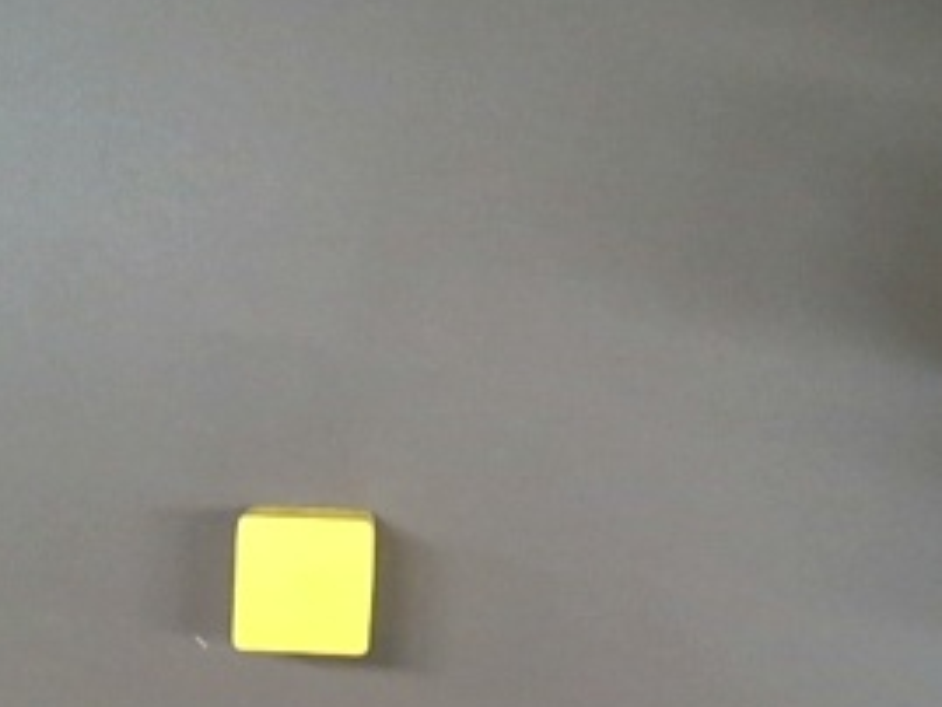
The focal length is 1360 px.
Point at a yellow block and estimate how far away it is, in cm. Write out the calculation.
Location: (299, 558)
Edge pixels: (302, 509), (302, 652)
Size in the image = 652 - 509 = 143 px
Real size ≈ 5.2 cm
Depth = focal length · real size / size in the image = 1360 · 5.2 / 143 = 49.5 cm
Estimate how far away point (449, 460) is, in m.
0.531
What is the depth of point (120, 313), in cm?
52.9
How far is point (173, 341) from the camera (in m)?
0.530
